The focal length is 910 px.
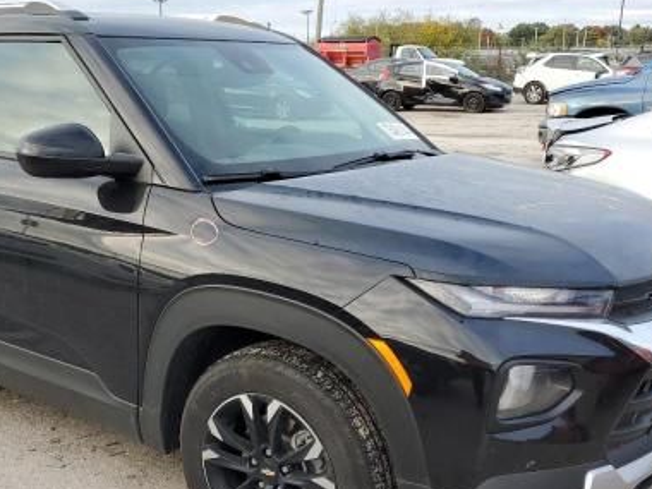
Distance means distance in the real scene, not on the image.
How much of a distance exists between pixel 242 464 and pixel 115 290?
0.75 metres

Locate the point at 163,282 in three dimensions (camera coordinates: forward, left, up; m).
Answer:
(2.98, 0.53, -0.12)

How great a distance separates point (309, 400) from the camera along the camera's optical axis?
8.80ft

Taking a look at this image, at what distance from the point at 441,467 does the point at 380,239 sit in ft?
2.18

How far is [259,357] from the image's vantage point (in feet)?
9.28

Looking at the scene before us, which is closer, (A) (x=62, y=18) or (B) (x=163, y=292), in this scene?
(B) (x=163, y=292)

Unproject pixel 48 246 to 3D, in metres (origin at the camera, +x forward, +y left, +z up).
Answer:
(3.27, 1.01, 0.00)

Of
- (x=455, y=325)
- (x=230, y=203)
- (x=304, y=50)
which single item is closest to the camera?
(x=455, y=325)

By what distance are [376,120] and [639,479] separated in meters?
1.94

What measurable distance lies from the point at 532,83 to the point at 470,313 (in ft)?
102

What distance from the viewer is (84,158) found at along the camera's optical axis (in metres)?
2.96

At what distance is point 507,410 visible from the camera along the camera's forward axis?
2484 millimetres

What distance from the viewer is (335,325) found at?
2.62m

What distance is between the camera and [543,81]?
3199 cm

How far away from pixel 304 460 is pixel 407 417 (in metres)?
0.42

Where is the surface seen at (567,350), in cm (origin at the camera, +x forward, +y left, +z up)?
(250, -64, -29)

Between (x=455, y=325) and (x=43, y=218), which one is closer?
(x=455, y=325)

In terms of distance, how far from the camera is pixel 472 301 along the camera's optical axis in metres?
2.51

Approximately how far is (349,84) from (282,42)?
0.38 m

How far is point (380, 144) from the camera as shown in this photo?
380cm

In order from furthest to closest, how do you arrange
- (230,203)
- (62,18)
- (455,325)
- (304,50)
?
(304,50) > (62,18) > (230,203) > (455,325)

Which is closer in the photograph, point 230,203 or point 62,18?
point 230,203

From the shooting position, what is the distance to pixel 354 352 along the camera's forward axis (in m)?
2.59
